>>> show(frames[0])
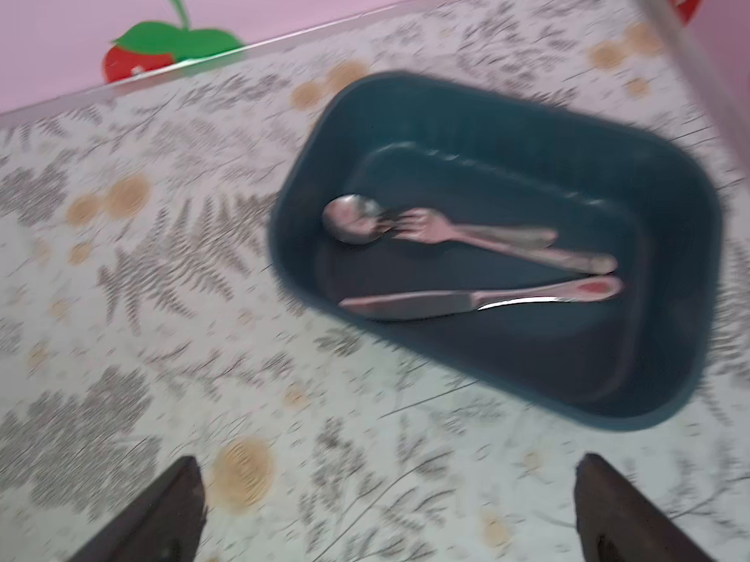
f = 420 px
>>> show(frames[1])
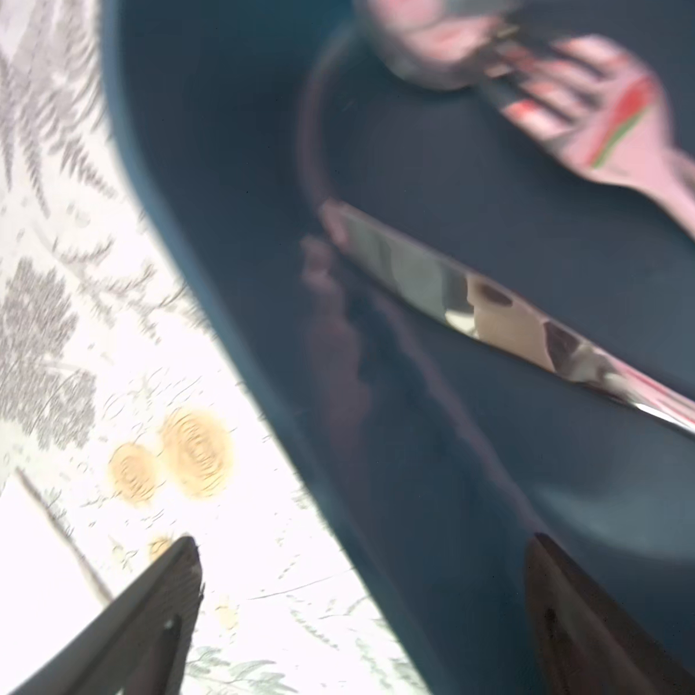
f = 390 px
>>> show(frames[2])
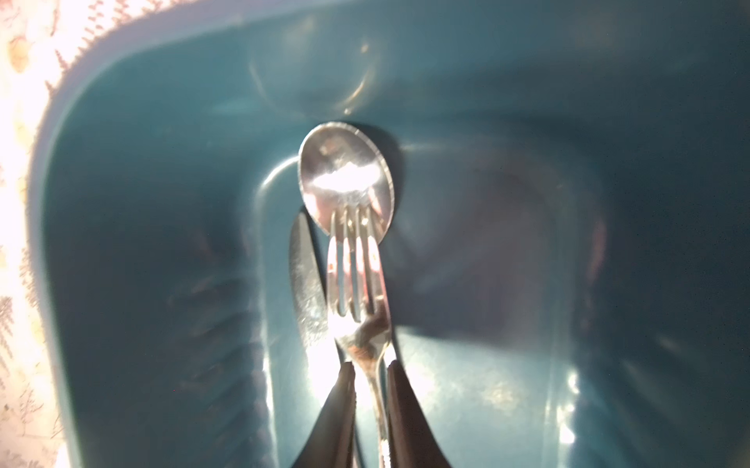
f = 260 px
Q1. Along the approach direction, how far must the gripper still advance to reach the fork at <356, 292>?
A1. 2.5 cm

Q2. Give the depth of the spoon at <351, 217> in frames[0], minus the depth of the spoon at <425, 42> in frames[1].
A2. 19.2 cm

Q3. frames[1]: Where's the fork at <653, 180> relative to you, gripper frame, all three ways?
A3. Right 7.8 cm, up 7.6 cm and forward 4.6 cm

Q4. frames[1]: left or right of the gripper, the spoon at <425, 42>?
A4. Right

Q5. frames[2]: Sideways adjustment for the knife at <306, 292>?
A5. Left 2.8 cm

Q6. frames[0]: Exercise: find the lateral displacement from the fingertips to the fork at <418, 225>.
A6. Right 2.4 cm

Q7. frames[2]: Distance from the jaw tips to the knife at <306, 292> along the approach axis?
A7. 3.2 cm

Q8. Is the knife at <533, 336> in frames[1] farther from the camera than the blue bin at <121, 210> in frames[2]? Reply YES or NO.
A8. YES

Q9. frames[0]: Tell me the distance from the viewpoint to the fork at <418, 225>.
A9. 30.5 cm

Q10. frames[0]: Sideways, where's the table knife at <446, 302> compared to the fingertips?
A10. Right 4.2 cm

